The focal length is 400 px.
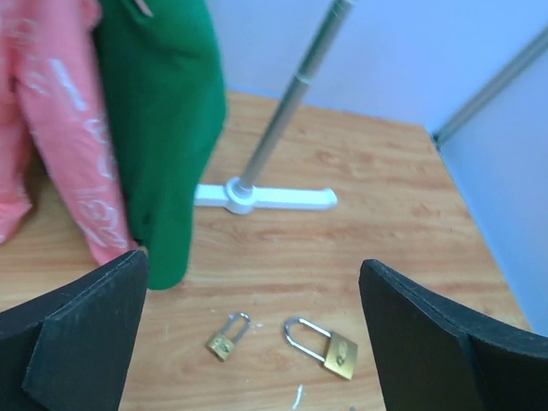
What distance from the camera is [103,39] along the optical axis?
36.2cm

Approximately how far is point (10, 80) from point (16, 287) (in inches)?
10.21

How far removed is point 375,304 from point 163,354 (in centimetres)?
42.4

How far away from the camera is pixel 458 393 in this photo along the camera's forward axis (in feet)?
0.255

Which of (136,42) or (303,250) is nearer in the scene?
(136,42)

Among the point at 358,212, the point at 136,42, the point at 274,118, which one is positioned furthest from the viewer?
the point at 358,212

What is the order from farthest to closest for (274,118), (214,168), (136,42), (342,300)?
(214,168), (342,300), (274,118), (136,42)

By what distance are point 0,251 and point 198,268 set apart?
0.829 ft

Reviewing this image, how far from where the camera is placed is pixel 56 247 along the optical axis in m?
0.504

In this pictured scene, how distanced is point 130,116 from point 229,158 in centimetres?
35.3

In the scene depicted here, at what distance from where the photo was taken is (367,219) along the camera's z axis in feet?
2.564

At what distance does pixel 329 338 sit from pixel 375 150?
0.484 meters

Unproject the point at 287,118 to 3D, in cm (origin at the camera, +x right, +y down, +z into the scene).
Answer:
(1.7, -11.4, 52.8)

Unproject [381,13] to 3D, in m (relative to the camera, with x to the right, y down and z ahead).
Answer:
(0.200, -0.359, 0.765)

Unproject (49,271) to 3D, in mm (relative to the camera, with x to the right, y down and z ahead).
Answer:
(-283, 83, 483)

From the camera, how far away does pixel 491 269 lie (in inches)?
33.69

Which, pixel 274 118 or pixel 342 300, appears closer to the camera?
pixel 274 118

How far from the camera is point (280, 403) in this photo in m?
0.514

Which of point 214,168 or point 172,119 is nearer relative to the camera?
point 172,119

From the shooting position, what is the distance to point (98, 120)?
32.4 cm

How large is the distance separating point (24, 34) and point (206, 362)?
0.405 metres

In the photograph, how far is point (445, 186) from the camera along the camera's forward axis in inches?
37.79

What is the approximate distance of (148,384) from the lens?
0.460 metres
